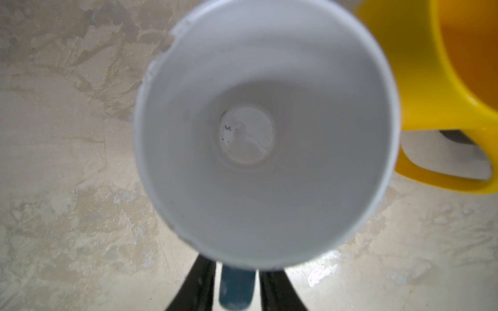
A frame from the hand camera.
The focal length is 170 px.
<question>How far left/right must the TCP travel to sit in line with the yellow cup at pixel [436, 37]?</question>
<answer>My estimate is 0.059 m right.</answer>
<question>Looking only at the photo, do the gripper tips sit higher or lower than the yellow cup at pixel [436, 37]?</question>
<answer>The gripper tips are lower in the photo.</answer>
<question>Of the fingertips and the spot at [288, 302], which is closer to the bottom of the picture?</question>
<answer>The spot at [288, 302] is closer to the bottom edge than the fingertips.</answer>
